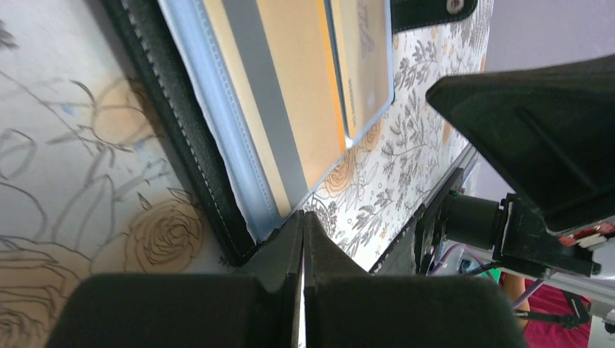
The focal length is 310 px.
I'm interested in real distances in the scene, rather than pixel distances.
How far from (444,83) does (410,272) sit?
0.26 meters

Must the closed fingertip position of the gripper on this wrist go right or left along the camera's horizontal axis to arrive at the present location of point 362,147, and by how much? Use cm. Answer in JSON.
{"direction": "right", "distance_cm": 3.6}

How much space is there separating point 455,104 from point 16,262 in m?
0.15

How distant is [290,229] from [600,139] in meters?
0.13

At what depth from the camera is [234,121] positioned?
9.5 cm

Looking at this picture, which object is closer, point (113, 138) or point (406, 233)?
point (113, 138)

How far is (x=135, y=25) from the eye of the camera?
73mm

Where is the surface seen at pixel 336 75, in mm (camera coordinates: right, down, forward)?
(12, -44, 135)

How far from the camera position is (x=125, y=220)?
0.09 m

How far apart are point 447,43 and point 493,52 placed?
0.33 meters

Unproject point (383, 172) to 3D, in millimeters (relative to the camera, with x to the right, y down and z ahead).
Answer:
(55, -4, 233)

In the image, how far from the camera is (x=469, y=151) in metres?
0.53

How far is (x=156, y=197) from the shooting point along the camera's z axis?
0.298ft

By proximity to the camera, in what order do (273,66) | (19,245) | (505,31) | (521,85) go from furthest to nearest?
(505,31) → (521,85) → (273,66) → (19,245)

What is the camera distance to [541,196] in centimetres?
14.7

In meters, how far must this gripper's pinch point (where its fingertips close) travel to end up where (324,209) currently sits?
0.03

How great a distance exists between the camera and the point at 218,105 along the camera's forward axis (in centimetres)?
9.0

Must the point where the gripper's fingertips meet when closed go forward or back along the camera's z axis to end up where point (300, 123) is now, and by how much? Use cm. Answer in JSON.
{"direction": "back", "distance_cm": 2.8}

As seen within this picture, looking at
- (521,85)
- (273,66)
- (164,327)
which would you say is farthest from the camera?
(521,85)

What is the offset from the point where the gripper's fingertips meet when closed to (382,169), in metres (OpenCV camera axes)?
(0.056, -0.025, 0.081)

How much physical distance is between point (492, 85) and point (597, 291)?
0.62m

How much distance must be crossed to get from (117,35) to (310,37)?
65 millimetres

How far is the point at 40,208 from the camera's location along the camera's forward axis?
69 mm

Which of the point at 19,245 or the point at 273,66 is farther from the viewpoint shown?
the point at 273,66

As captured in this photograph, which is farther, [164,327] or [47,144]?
[47,144]

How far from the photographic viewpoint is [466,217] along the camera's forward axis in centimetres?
37.7

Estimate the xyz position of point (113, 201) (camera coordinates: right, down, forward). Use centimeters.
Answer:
(-5.1, 0.6, 8.1)
